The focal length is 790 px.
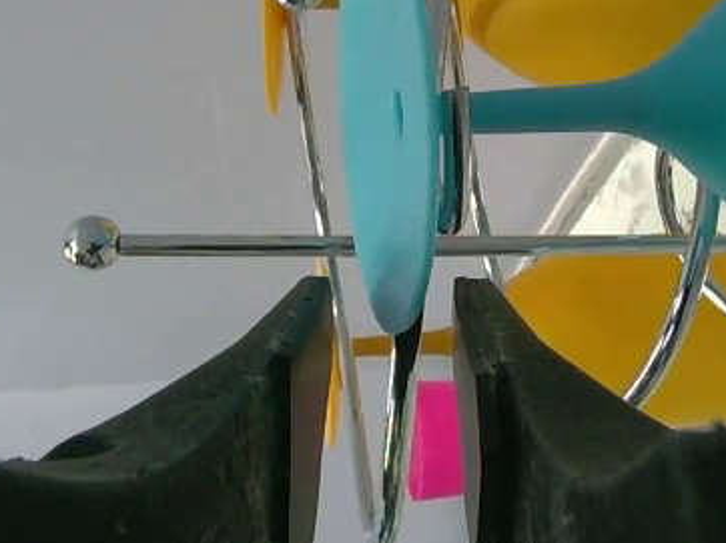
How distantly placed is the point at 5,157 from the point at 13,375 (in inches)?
21.36

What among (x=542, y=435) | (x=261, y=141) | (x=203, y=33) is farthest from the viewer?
(x=261, y=141)

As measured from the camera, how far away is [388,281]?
0.14m

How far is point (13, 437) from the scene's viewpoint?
107.8 centimetres

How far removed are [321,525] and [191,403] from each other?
1024 mm

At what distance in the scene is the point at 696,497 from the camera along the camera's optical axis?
0.04 metres

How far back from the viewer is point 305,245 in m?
0.21

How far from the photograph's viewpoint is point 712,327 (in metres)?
0.29

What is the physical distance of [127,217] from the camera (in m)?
0.71

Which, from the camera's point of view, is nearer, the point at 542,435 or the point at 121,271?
the point at 542,435

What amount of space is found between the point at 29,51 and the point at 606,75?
0.41 m

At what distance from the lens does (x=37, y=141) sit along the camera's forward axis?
1.963 ft

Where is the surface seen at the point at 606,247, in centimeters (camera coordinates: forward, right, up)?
(21.9, 6.9, 0.7)

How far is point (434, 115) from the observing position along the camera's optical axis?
0.10m

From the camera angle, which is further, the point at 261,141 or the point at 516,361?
the point at 261,141

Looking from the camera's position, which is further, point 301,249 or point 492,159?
point 492,159

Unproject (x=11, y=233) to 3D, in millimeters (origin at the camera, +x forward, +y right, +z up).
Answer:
(723, -310, 35)

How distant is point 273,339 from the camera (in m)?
0.11

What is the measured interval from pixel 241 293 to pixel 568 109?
76.8 cm

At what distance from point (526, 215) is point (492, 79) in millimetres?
228

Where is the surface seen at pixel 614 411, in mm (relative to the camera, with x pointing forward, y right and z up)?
(83, 26, -15)

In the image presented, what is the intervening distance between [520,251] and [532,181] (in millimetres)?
500

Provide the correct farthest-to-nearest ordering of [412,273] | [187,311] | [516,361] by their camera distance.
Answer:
[187,311] > [412,273] > [516,361]
